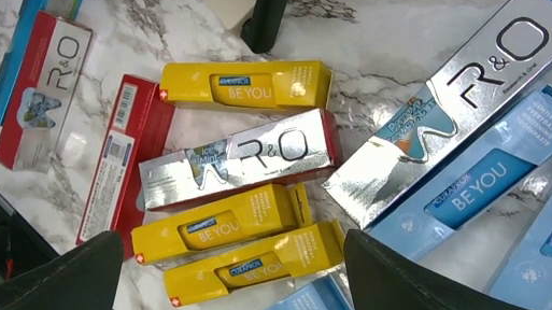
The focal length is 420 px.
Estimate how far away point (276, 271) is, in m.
0.359
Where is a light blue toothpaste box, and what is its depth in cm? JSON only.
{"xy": [542, 123], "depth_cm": 26.2}
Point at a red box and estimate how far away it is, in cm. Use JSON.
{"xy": [141, 117], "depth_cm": 40.9}
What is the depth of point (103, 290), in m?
0.129
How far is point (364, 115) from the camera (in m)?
0.347
